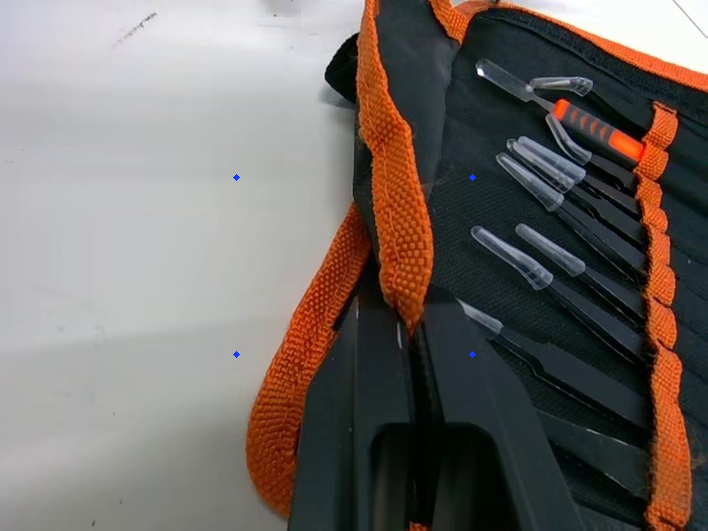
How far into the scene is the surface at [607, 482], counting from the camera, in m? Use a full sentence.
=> The surface at [607, 482] is at a depth of 0.094 meters.
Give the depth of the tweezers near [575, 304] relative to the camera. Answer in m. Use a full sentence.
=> The tweezers near [575, 304] appears at a camera distance of 0.121 meters.
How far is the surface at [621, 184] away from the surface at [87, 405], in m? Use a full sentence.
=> The estimated distance from the surface at [87, 405] to the surface at [621, 184] is 0.181 meters.
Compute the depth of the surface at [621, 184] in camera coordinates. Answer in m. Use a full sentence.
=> The surface at [621, 184] lies at roughly 0.160 meters from the camera.
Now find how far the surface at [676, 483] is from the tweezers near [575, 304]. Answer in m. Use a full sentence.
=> The direct distance between the tweezers near [575, 304] and the surface at [676, 483] works out to 0.047 meters.
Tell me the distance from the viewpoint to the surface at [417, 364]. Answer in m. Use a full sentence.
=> The range from the camera to the surface at [417, 364] is 0.068 meters.
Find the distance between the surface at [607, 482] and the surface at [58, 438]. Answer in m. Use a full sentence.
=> The actual distance between the surface at [607, 482] and the surface at [58, 438] is close to 0.114 meters.
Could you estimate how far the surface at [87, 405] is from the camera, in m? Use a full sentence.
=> Along the camera's viewing axis, the surface at [87, 405] is 0.086 meters out.
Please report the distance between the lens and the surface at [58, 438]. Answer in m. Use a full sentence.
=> Relative to the camera, the surface at [58, 438] sits at a depth of 0.082 meters.
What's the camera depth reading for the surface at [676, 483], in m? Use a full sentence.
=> The camera is separated from the surface at [676, 483] by 0.097 meters.
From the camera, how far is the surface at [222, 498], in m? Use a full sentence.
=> The estimated depth of the surface at [222, 498] from the camera is 0.083 meters.
